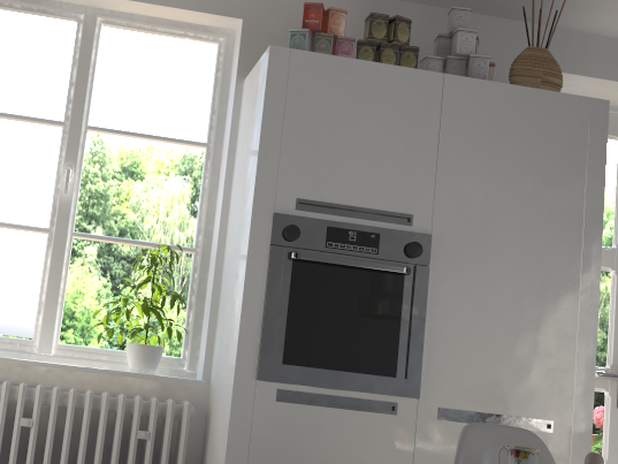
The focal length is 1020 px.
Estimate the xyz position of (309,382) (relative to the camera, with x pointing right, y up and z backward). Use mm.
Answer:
(-2, -540, -3686)

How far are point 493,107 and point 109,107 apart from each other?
965 cm

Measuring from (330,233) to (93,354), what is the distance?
1.16m

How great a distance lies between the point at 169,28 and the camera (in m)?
4.42

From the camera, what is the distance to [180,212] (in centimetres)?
1336

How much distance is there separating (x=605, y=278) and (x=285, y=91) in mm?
11120

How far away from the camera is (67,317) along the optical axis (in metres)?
12.5

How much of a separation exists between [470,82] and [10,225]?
1942 millimetres

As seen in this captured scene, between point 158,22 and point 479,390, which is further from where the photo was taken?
point 158,22

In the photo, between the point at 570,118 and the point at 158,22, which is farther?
the point at 158,22

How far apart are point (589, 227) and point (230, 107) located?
1.52 m

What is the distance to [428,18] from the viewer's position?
15.0 ft

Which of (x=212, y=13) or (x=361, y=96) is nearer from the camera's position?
(x=361, y=96)

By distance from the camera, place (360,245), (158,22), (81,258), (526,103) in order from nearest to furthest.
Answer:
(360,245), (526,103), (158,22), (81,258)

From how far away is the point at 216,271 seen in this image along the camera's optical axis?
4183mm

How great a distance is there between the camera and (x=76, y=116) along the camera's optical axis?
4266mm

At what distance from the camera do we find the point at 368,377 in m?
3.74

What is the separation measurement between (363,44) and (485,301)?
109 cm

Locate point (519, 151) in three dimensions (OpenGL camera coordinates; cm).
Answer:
(80, 31, -403)

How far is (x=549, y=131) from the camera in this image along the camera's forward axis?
407 cm

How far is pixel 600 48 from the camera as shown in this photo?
4.76 meters

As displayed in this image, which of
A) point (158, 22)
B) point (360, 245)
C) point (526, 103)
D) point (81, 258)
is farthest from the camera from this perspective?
point (81, 258)

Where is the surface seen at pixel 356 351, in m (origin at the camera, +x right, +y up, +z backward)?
(0.17, -0.44, -3.76)
